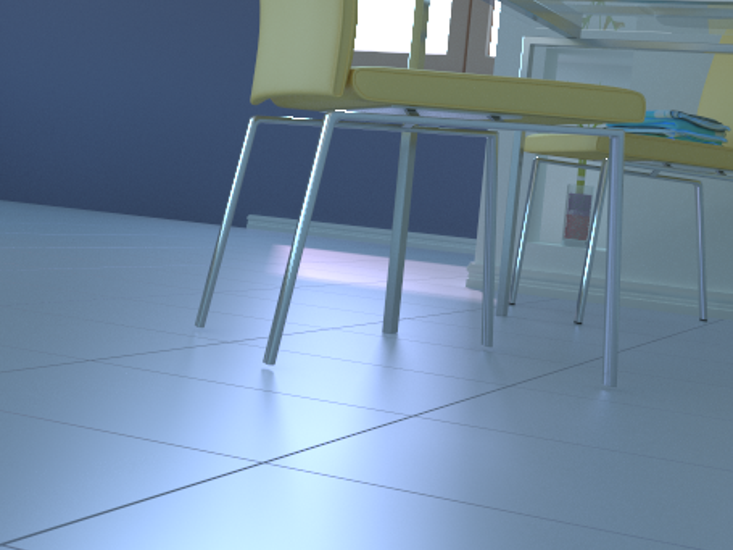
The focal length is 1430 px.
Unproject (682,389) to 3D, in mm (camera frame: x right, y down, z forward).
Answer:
(414, 150, 1963)

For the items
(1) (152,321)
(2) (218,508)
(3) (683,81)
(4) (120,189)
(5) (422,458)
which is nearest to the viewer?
(2) (218,508)

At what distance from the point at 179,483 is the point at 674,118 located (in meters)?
2.11

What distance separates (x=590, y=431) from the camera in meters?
1.50

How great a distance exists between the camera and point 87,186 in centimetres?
670

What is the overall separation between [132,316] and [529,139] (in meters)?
1.32

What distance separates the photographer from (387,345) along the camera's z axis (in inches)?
82.9

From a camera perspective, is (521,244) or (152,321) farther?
(521,244)

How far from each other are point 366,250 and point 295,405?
3.85m

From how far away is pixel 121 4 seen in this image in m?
6.62

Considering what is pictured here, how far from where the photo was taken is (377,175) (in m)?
6.16

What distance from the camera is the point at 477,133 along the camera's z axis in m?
2.16

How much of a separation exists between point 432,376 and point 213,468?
0.74 m

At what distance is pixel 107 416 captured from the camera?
4.15 ft

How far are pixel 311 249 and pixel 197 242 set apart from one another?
1.67 feet

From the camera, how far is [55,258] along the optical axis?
3.19 meters

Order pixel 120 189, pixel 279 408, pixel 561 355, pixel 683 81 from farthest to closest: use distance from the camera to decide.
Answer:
pixel 120 189 → pixel 683 81 → pixel 561 355 → pixel 279 408

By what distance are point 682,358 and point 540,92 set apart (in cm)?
76

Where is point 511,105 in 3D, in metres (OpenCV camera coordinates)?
(0.18, -0.21, 1.78)

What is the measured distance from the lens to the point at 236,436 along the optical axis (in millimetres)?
1243

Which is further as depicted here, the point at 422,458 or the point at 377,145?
the point at 377,145

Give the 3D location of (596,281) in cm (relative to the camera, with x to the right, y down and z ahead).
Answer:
(56, 1, 360)

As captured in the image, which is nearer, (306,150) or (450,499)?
(450,499)
